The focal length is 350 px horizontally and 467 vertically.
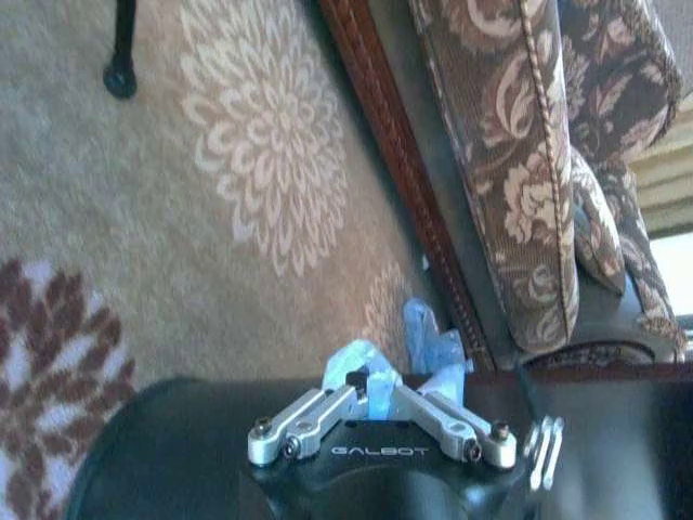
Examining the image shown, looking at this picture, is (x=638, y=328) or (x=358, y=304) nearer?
(x=358, y=304)

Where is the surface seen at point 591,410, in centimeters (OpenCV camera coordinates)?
(43.0, 19.6, 62.7)

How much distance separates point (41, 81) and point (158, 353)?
0.247m

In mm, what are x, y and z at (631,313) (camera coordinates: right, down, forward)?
(905, 120, 1131)

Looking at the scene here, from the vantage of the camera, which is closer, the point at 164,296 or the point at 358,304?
the point at 164,296

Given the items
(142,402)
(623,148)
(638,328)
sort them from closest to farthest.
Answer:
(142,402) → (638,328) → (623,148)

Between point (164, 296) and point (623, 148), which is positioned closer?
point (164, 296)

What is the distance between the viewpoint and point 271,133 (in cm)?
64.6

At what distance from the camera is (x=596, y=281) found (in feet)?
3.775

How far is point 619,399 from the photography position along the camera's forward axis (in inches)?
24.18

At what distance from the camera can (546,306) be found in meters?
0.999

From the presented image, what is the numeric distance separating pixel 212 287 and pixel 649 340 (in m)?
1.327

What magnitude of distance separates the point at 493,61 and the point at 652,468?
566mm

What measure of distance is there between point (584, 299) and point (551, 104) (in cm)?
69.2

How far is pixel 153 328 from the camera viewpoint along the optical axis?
1.402 feet

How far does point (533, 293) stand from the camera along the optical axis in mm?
967

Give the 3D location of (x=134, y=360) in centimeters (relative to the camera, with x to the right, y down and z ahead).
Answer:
(-25.1, 8.3, 40.5)

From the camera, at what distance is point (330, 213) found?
2.591ft

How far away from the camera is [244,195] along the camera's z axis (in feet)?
1.894

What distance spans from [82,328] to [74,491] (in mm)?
119

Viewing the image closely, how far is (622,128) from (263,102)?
1442 mm

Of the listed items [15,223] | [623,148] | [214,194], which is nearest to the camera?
[15,223]

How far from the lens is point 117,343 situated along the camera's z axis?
39.1 cm
